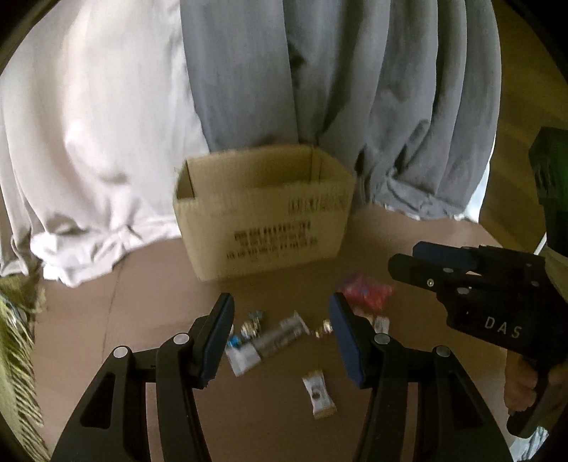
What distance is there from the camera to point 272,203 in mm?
254

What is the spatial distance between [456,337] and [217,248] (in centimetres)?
38.4

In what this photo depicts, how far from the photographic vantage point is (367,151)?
38.2cm

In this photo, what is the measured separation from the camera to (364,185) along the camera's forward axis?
0.390 meters

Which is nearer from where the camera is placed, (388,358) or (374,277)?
(388,358)

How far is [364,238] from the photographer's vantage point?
0.410 meters

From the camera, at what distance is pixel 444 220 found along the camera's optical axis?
47.2 cm

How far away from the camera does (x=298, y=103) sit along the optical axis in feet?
0.974

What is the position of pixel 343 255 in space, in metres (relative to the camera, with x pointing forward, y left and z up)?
(0.374, -0.108, -0.025)

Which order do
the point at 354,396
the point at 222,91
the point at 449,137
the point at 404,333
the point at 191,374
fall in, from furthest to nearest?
the point at 449,137 > the point at 222,91 > the point at 404,333 > the point at 354,396 > the point at 191,374

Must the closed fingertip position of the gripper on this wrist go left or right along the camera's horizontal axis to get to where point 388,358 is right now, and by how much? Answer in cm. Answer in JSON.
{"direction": "right", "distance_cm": 3.9}

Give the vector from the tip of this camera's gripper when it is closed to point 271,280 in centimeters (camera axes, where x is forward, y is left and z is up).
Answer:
(20.1, 1.5, -2.5)

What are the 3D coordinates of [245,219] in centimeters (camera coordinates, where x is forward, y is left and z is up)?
(25.9, 4.3, 2.7)

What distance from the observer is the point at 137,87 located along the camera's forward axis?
186 millimetres

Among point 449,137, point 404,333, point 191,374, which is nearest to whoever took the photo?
point 191,374

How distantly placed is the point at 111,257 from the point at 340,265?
0.440m

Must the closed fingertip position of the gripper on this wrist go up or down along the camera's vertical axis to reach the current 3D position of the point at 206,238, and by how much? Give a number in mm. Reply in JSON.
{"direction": "up", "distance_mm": 39}

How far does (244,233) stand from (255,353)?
14.8 centimetres

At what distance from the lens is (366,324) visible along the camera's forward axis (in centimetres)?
8.7

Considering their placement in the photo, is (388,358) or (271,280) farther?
(271,280)

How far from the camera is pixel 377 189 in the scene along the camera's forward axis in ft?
1.561

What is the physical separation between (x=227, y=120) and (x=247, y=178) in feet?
0.359

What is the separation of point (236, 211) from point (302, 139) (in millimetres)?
203

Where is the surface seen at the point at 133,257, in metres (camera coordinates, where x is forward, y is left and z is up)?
(0.361, 0.293, -0.031)

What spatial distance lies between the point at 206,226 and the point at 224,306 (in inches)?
6.64

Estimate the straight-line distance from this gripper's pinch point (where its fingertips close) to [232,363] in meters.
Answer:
0.150
